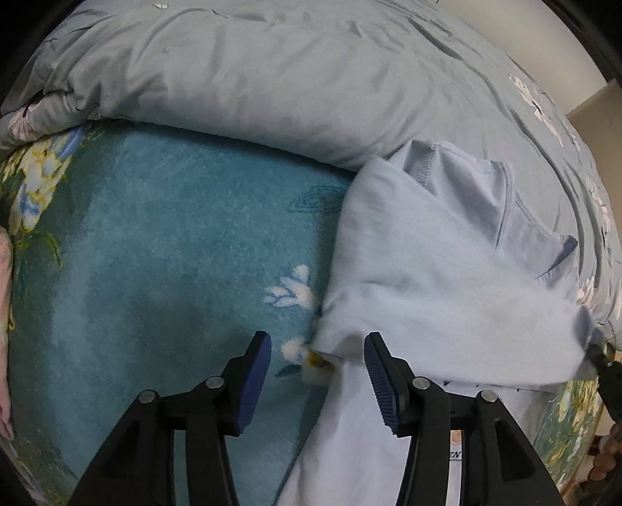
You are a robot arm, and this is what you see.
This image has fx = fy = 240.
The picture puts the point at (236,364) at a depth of 88 millimetres.
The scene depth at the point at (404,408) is 66 millimetres.
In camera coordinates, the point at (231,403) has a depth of 68 millimetres.
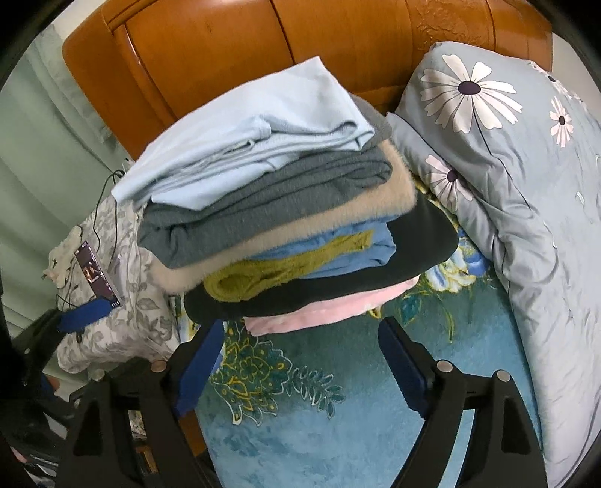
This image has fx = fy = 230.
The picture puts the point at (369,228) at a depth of 285 millimetres.
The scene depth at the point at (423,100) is 375 millimetres.
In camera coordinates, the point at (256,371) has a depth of 376 millimetres.
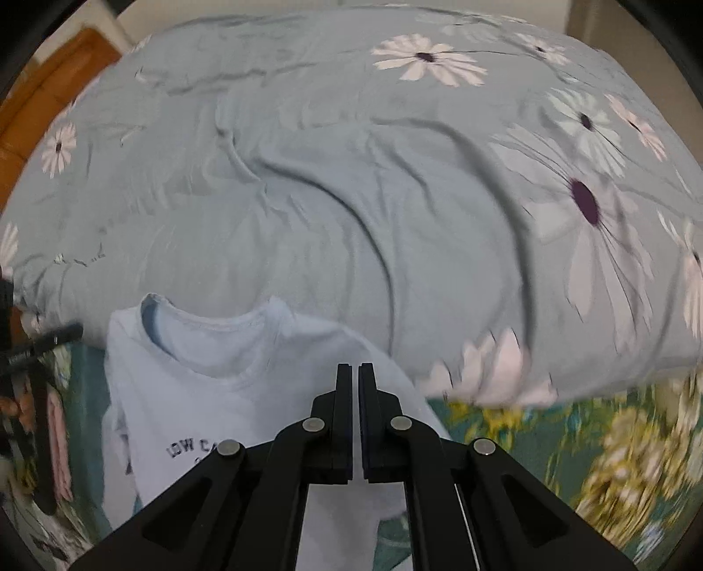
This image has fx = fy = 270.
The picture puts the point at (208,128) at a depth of 403 millimetres.
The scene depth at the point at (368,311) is 187 millimetres.
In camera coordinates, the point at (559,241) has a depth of 142 millimetres.
